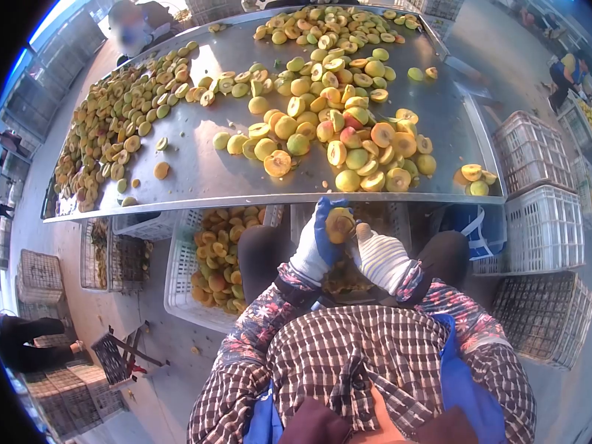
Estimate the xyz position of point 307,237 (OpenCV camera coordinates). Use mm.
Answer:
(20, 26, 385)

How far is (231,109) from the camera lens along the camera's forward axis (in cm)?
68.0

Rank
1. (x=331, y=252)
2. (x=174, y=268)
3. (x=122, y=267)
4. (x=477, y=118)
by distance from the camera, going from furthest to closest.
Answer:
(x=122, y=267) > (x=174, y=268) > (x=477, y=118) > (x=331, y=252)

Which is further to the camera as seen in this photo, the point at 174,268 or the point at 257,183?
the point at 174,268

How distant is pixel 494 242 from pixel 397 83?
0.68 m

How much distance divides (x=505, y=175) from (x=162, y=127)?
132.9 cm

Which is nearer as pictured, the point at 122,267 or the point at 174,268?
the point at 174,268

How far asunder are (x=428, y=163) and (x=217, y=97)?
0.73 metres

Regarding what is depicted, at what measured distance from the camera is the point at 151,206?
23.16 inches

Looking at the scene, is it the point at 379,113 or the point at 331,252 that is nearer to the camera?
the point at 331,252

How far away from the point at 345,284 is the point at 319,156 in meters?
0.41

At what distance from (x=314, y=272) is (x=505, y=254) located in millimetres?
798

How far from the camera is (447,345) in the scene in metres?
0.21

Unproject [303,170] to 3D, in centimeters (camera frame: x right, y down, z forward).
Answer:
(1.7, -13.3, 57.7)

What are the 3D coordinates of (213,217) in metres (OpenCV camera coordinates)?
(-0.332, -0.018, 0.876)

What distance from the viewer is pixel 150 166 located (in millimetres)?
666

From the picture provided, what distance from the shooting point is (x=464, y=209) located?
644 millimetres

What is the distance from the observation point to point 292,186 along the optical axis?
0.57 meters

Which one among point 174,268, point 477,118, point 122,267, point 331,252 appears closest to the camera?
point 331,252

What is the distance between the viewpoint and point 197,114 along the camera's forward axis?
2.277ft

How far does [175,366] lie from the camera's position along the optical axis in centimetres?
89.7

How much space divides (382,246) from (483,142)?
0.56m

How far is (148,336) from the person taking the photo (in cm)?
93.0
